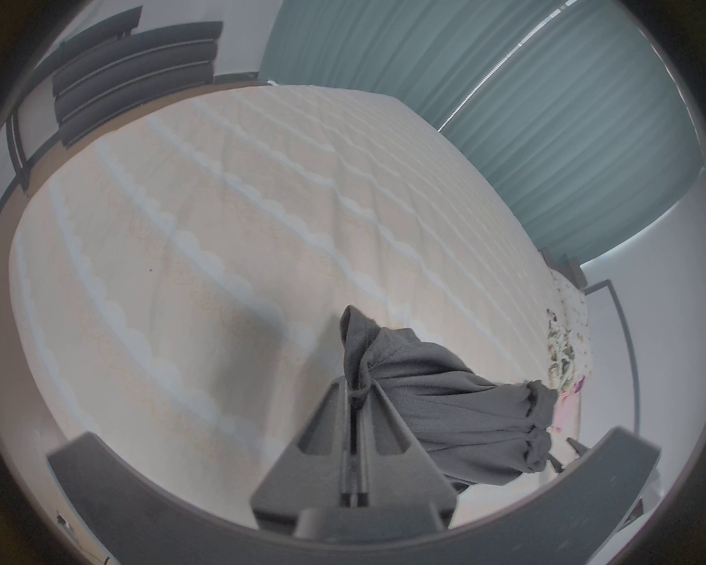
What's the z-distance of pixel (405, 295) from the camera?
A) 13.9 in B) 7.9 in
B
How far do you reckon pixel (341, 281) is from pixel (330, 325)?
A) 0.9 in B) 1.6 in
B
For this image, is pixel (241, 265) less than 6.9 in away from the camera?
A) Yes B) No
A
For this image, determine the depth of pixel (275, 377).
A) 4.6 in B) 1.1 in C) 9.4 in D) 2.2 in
A
